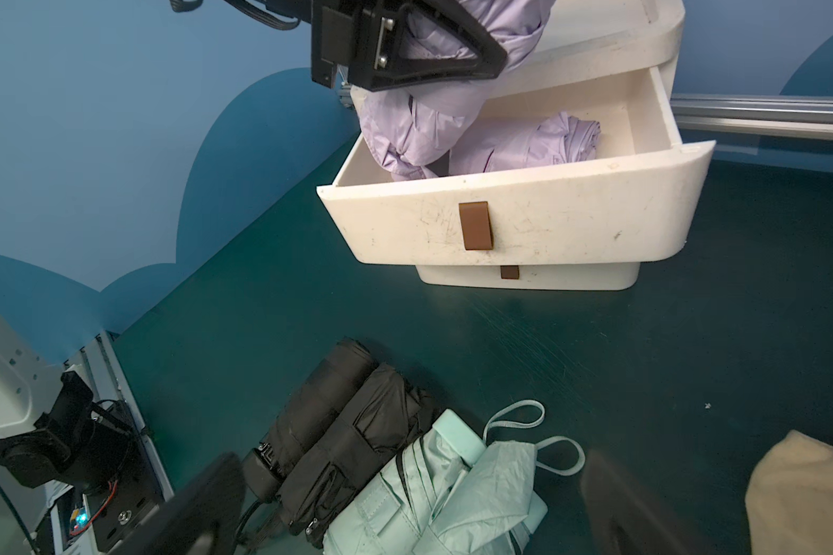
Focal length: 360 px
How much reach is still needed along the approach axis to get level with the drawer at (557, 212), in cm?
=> ~17.2cm
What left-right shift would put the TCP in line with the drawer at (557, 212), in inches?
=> right: 4.0in
